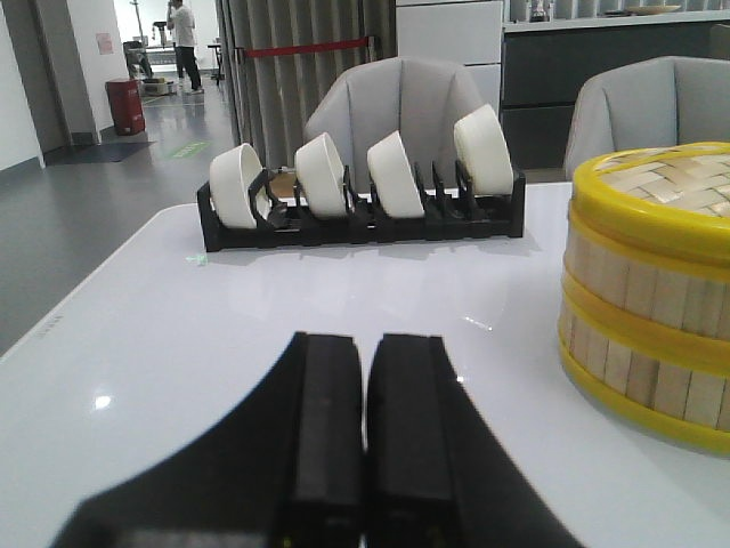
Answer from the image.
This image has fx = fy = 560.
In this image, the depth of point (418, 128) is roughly 1.561 metres.
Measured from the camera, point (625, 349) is 0.368 metres away.
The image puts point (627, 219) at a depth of 0.345 metres.
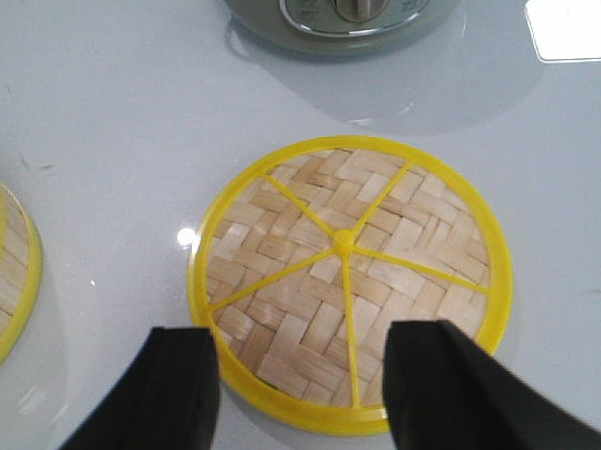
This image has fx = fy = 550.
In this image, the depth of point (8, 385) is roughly 0.371 metres.
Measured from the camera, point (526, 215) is 0.414 metres away.
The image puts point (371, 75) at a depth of 0.492 metres.
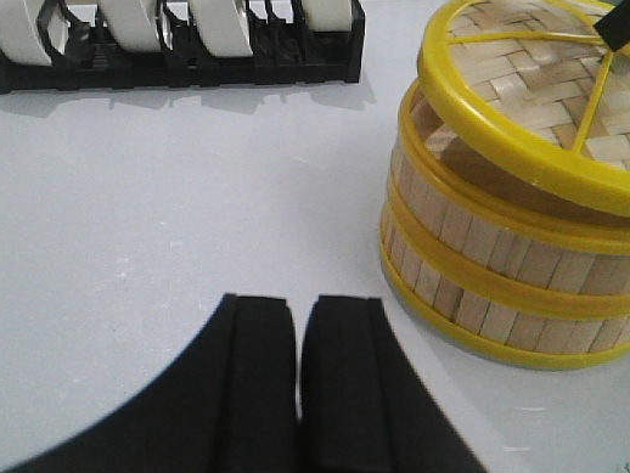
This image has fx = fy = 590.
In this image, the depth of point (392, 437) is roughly 0.080 metres.
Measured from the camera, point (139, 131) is 0.598 metres away.
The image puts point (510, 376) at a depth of 0.416 metres.
